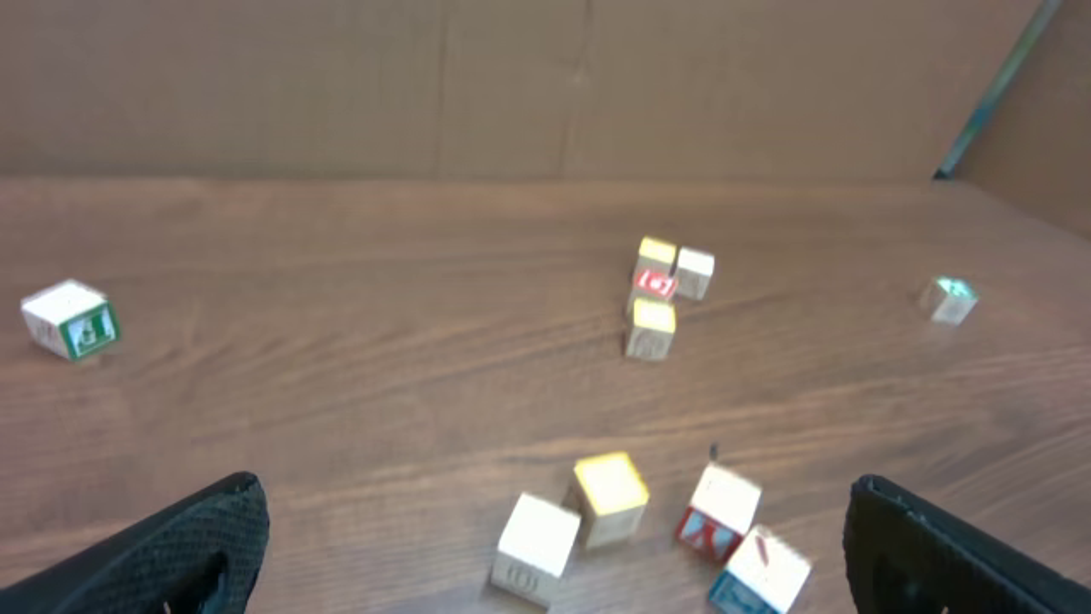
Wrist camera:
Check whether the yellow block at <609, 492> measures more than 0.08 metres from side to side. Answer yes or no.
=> No
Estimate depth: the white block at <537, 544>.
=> Approximately 24.6 centimetres.
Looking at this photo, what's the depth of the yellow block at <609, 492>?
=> Looks like 27.6 centimetres.
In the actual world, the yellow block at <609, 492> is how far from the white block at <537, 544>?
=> My estimate is 4.8 centimetres.
